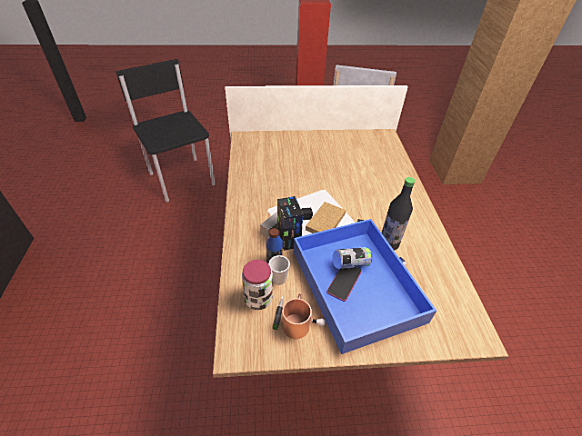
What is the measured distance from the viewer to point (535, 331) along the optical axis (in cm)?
207.9

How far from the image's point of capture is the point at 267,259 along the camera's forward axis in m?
1.223

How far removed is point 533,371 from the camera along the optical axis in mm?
1917

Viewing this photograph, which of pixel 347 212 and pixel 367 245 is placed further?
pixel 347 212

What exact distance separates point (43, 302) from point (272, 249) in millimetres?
1732

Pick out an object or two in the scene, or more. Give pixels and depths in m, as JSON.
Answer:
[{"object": "mug", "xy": [296, 315], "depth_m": 1.124}, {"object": "jar", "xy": [257, 284], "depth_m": 1.043}, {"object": "box", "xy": [326, 218], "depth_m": 1.393}, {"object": "can", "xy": [352, 258], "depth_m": 1.195}]

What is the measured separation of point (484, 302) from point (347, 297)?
1456mm

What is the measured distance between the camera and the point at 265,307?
1.133 meters

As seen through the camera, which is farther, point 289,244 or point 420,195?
point 420,195

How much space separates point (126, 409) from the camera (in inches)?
68.38

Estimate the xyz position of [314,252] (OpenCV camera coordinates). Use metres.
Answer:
(0.083, 0.122, 1.306)

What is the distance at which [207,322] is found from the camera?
2.063 m

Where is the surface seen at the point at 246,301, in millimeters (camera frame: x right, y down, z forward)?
(-136, 257, 1123)

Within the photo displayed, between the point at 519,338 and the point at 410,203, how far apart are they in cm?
144.0

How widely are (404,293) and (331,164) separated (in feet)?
2.352

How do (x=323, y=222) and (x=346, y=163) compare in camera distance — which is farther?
(x=346, y=163)

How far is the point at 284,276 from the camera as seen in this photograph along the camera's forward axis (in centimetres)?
117.1

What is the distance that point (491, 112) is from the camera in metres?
2.531
